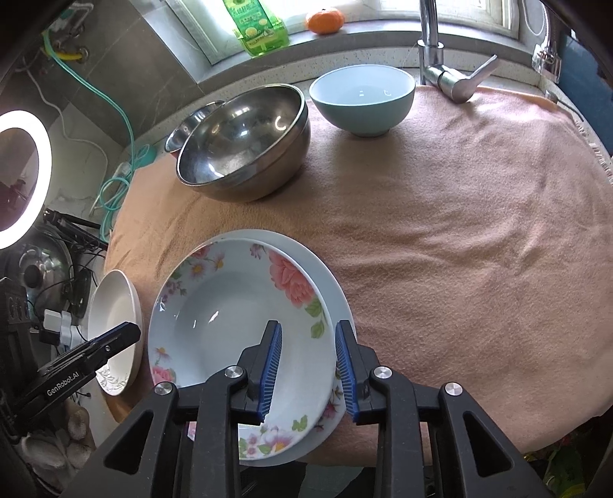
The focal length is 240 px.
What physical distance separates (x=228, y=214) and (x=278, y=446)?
22.7 centimetres

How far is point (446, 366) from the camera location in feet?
0.46

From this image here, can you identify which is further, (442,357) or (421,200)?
(421,200)

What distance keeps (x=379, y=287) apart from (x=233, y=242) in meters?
0.12

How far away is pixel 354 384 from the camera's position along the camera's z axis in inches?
2.97

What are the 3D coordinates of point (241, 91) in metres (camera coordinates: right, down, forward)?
(-0.143, -0.375, 0.392)

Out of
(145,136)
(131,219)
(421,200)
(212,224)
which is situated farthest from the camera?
(145,136)

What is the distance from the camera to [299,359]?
16.2 centimetres

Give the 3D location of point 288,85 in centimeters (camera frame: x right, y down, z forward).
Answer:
(-2.0, -18.4, 18.9)

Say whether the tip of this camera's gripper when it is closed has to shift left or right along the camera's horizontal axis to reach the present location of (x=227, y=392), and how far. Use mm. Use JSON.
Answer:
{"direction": "left", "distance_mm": 27}

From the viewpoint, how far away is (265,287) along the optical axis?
0.18 m

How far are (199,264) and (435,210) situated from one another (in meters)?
0.21

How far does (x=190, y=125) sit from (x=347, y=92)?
24.6cm

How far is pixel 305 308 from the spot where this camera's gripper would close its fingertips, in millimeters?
30

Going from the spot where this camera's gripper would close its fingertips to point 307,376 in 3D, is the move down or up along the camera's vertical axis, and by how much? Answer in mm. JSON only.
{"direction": "down", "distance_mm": 39}

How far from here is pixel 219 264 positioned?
0.637 ft

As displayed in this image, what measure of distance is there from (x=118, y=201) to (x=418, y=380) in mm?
650

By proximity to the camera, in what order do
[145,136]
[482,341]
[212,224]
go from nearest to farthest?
1. [482,341]
2. [212,224]
3. [145,136]

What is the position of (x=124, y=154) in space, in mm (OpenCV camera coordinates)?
(-568, -347, 506)

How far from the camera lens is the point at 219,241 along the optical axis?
0.19 m

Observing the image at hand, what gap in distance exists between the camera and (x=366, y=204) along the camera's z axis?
0.20 m

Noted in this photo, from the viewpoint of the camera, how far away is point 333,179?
21.7 cm

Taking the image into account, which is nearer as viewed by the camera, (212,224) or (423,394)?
(423,394)

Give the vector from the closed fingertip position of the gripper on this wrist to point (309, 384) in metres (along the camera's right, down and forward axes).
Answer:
(0.000, 0.043, 0.016)

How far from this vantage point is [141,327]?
22.1 centimetres

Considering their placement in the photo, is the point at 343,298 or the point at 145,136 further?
the point at 145,136

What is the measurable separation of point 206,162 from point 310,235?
143 millimetres
